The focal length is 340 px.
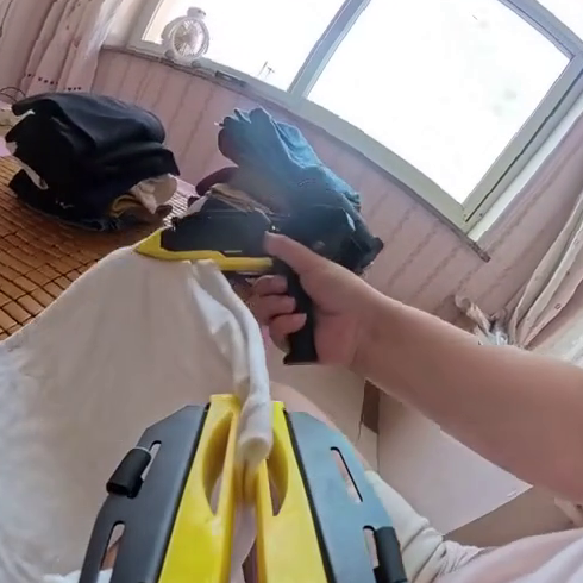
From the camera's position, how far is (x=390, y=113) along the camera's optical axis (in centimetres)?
148.0

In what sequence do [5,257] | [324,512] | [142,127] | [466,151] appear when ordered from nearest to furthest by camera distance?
[324,512] → [5,257] → [142,127] → [466,151]

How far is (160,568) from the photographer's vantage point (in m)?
0.048

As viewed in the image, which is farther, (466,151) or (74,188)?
(466,151)

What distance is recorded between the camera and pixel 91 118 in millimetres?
519

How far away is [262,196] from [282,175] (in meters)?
0.057

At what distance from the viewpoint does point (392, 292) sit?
5.653 feet

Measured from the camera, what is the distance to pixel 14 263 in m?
0.433

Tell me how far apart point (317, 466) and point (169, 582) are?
0.048 metres

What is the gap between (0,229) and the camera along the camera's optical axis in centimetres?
48.3

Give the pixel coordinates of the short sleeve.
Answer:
[0, 455]

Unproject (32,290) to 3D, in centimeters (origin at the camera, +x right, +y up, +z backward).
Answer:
(-37.2, 2.6, -40.7)

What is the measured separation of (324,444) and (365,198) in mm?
1618

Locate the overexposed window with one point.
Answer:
[381, 38]

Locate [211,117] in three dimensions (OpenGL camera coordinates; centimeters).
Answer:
(-37.0, 89.7, -160.1)

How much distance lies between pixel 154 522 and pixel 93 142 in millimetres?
616

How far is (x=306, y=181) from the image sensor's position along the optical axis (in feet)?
2.096

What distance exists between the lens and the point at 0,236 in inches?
18.39

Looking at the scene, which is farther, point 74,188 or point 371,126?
point 371,126
